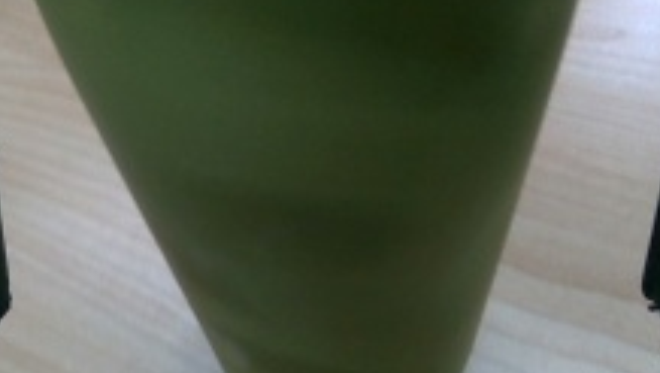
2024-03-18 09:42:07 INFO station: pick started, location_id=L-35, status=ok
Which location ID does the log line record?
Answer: The location ID in the log line is L-35.
Tell me which of pixel column 358, row 43 and pixel column 467, row 332 sits nearer to the lens.
Answer: pixel column 358, row 43
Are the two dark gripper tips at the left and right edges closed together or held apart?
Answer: Held apart
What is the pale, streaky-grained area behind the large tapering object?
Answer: It is a surface with a light wood look.
Now determine: pixel column 495, row 62 or pixel column 367, row 362, which is farther from the camera?
Answer: pixel column 367, row 362
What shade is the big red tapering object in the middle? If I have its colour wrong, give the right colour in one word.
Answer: Green
